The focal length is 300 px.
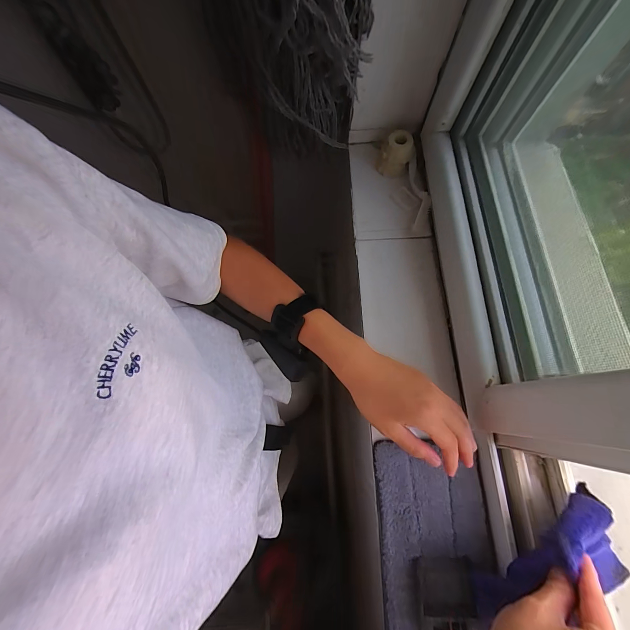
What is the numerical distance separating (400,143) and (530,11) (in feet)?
0.570

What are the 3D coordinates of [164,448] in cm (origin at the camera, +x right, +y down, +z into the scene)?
(-9.5, 8.5, 18.9)

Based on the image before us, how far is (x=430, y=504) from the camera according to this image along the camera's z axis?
313 millimetres

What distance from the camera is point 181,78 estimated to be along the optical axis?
67.1 centimetres

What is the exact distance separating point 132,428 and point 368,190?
0.419 metres

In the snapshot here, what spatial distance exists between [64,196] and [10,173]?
20mm

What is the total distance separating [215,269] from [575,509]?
1.273 ft

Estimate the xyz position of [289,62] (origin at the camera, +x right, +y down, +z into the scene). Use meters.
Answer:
(-0.029, -0.290, 0.342)

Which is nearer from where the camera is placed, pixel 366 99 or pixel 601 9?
pixel 601 9

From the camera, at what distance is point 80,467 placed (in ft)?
0.504

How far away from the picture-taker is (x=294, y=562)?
2.656 ft

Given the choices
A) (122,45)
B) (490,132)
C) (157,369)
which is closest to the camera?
(157,369)

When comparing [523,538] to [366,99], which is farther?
[366,99]

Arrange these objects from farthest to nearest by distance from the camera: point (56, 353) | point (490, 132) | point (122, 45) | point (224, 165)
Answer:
1. point (224, 165)
2. point (122, 45)
3. point (490, 132)
4. point (56, 353)

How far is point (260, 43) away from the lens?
1.116ft

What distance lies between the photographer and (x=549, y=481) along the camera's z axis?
12.38 inches

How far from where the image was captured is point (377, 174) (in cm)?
45.4

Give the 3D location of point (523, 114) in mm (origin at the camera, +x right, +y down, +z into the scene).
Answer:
(230, -221, 329)

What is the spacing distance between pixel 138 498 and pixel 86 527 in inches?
0.96

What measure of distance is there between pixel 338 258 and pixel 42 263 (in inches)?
42.40

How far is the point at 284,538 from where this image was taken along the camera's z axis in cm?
86.1

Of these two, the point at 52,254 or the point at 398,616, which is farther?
the point at 398,616

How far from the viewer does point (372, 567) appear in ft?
2.516
